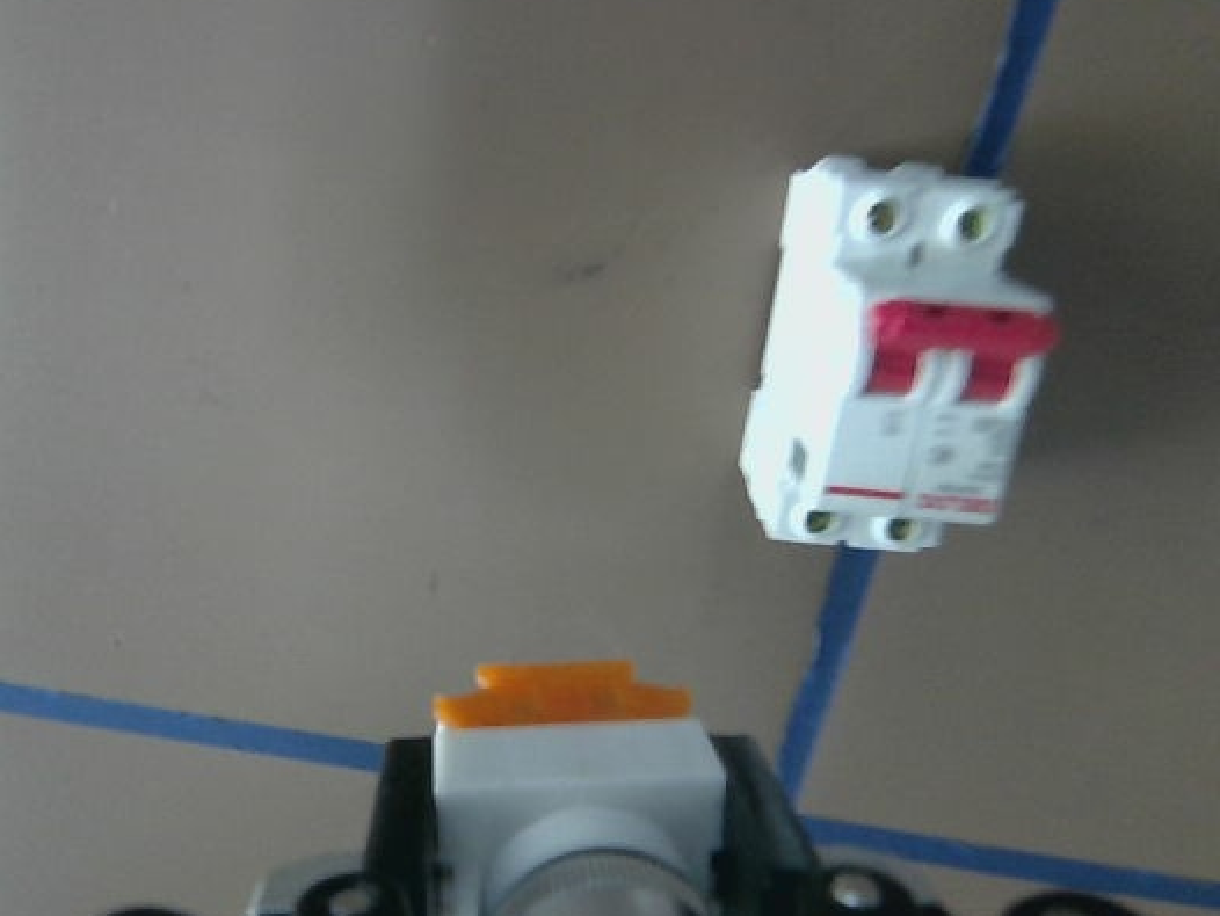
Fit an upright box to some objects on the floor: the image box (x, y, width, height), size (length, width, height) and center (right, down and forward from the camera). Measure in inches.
1. white circuit breaker: [740, 158, 318, 394]; [3.1, 1.8, 2.0]; [2.4, -0.9, 9.5] in

